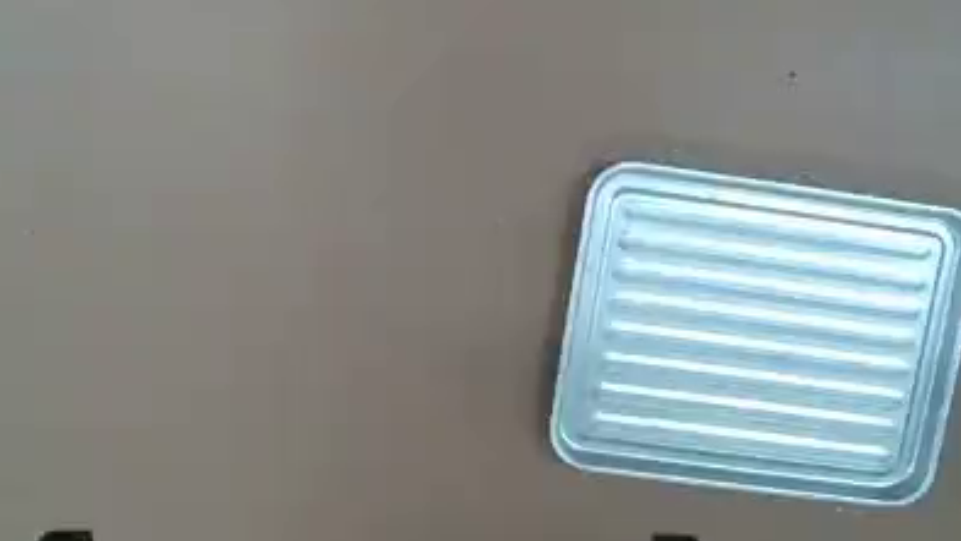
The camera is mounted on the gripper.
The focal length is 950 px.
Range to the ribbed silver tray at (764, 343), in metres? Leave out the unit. 0.612
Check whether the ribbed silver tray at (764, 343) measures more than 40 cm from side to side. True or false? False.
